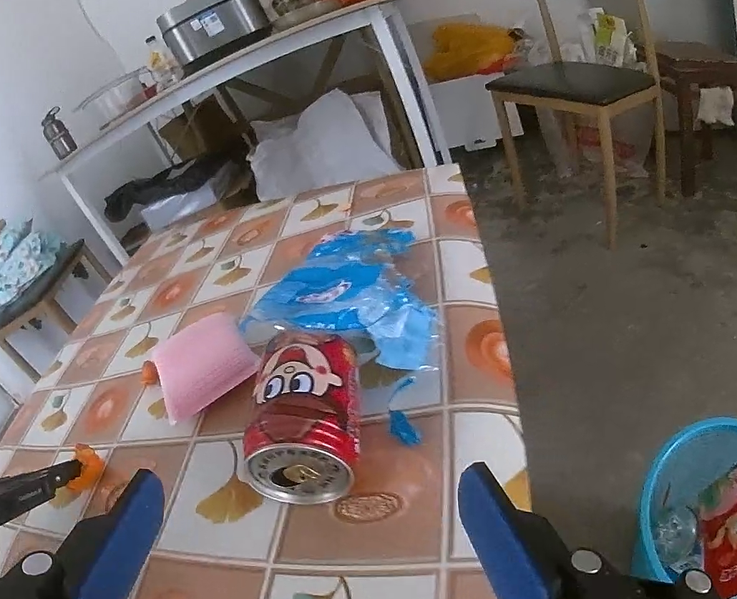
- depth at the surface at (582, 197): 1.28 meters
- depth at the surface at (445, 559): 0.18 meters
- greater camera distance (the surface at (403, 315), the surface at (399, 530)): the surface at (403, 315)
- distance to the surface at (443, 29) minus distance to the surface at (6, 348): 0.59 meters
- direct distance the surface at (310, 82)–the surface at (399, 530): 2.14 meters
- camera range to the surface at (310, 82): 1.97 meters
